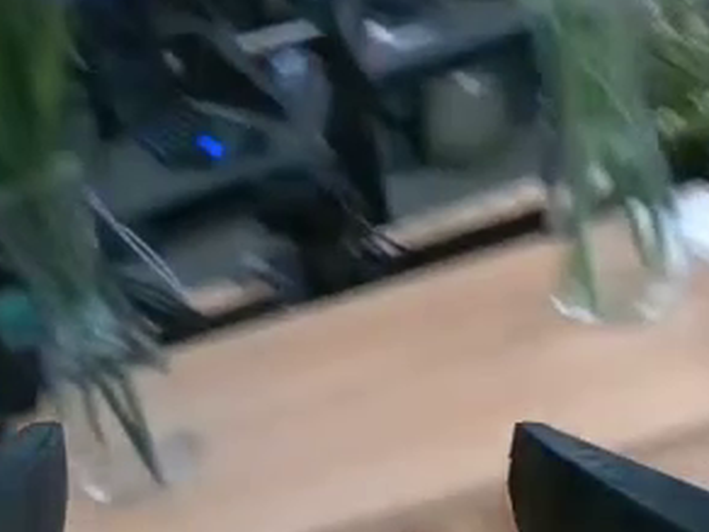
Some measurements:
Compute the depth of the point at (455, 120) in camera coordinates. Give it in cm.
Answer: 365.5 centimetres.
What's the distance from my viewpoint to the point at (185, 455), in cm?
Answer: 34.8 centimetres.
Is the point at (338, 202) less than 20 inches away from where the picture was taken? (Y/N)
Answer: N.
